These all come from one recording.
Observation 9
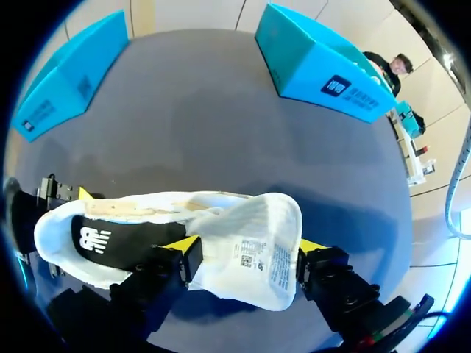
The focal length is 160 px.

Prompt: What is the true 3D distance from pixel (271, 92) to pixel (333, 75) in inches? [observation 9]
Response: 5.1 inches

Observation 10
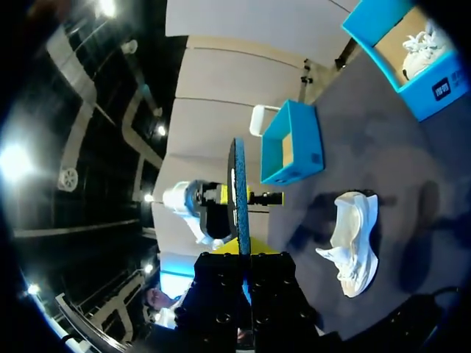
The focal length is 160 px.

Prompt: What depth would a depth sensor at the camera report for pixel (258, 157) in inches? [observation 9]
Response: 8.9 inches

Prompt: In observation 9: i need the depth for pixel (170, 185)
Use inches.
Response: 7.3 inches

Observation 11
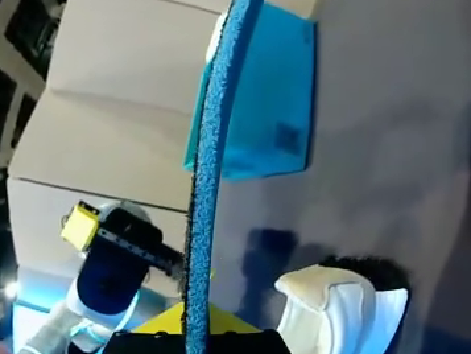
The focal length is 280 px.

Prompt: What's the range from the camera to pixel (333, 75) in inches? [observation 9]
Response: 8.0 inches

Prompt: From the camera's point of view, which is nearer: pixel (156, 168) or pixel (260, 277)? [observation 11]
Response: Pixel (260, 277)

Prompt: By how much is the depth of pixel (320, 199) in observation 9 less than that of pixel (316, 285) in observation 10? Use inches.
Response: 8.7 inches

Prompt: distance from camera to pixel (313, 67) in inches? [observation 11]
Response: 18.3 inches

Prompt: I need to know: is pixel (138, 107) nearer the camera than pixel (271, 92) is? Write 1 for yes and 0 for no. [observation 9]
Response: 1

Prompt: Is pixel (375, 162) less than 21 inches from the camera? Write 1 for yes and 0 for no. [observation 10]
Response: 1

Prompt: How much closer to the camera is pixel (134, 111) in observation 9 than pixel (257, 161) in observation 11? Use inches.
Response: 10.7 inches

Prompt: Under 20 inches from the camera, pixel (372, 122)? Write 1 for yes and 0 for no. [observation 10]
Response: 1

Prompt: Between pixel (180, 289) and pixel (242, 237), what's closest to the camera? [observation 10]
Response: Pixel (242, 237)

